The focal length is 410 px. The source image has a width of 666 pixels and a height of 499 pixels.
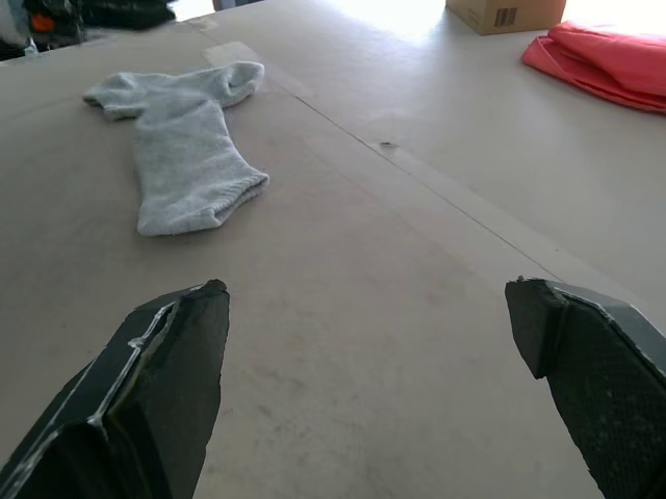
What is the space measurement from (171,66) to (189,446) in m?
0.491

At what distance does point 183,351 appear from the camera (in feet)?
0.233

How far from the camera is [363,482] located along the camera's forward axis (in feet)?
0.491

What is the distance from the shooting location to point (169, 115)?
14.48 inches

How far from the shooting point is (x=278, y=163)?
30.5 cm

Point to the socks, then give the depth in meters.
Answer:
(188, 156), 0.323 meters

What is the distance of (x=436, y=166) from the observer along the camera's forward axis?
11.33 inches

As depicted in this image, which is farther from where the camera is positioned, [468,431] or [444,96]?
[444,96]

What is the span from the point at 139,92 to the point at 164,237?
23.0 centimetres

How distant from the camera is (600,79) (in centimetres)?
34.4

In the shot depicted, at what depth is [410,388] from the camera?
6.84 inches

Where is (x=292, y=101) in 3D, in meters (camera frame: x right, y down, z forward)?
(-0.037, -0.137, 0.379)

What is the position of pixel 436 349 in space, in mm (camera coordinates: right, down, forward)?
(48, 47, 186)

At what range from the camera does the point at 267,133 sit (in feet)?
1.116

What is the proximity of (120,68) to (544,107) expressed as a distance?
0.456 m

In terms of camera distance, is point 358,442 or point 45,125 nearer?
point 358,442

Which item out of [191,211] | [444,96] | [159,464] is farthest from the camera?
[444,96]

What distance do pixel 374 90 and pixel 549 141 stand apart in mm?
163
